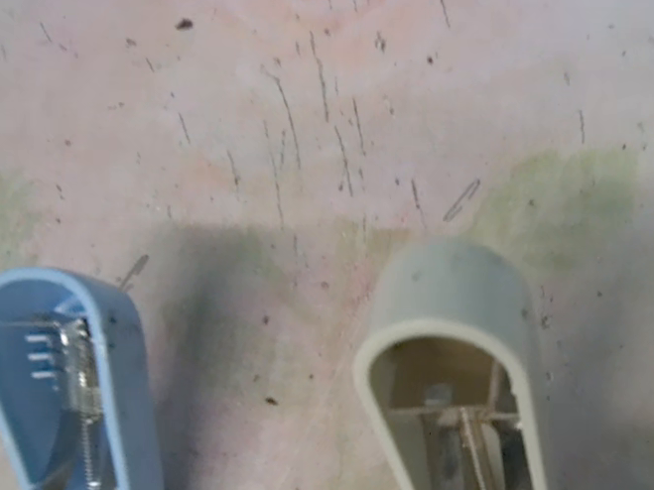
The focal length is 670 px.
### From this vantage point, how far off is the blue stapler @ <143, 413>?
5.8 inches.

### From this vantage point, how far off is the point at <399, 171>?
6.8 inches.

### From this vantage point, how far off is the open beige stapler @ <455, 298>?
3.1 inches.

